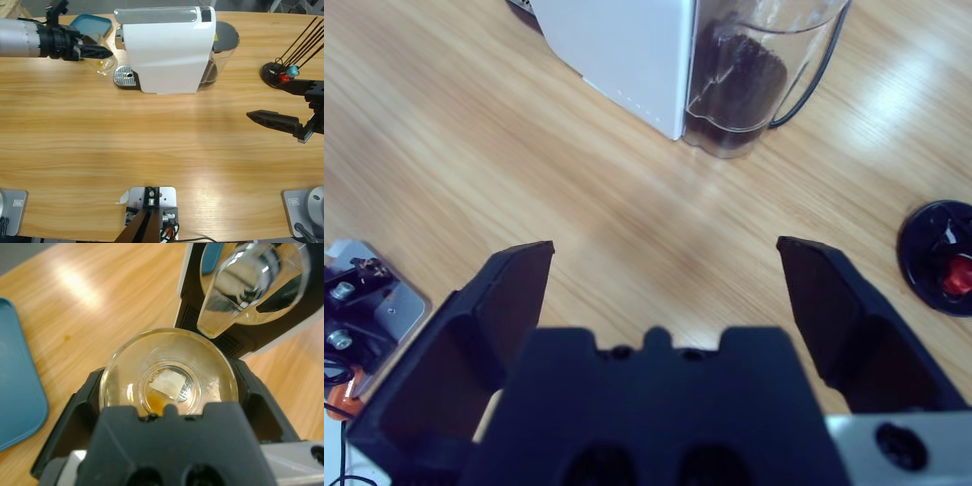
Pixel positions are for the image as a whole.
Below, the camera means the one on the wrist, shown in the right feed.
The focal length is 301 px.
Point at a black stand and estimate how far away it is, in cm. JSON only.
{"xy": [937, 254], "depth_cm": 26.9}
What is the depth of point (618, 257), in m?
0.28
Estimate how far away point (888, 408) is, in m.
0.07
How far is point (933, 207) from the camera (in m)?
0.28
